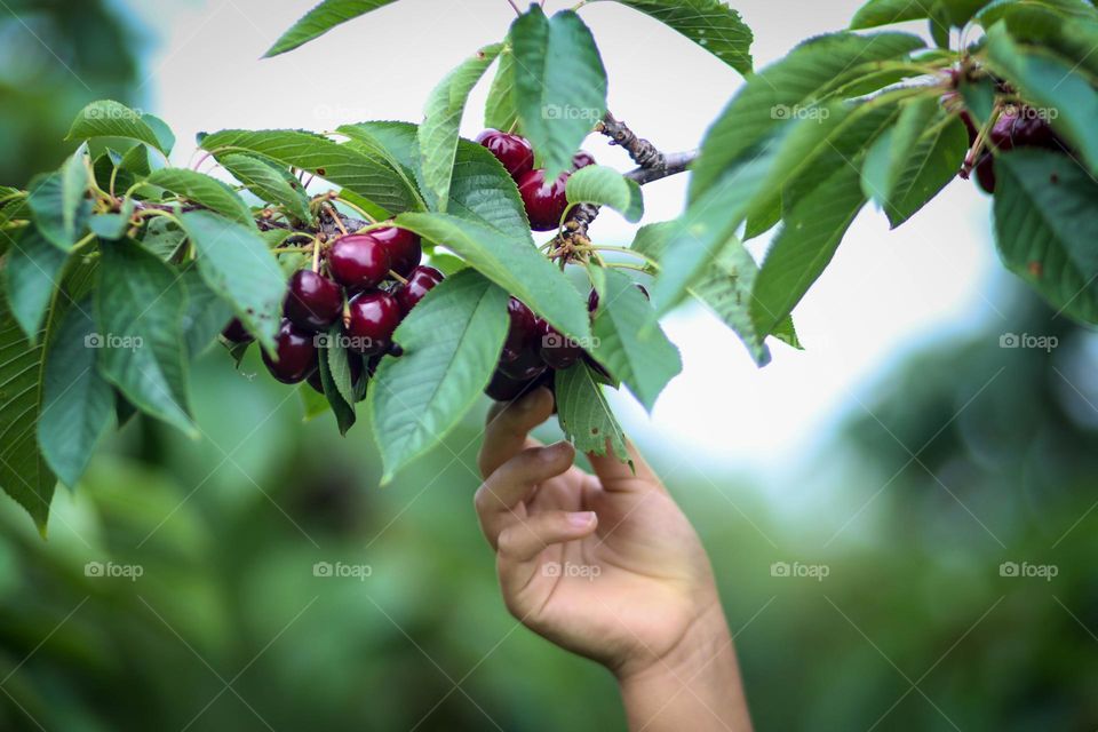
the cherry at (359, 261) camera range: 0.57 m
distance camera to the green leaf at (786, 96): 0.52 m
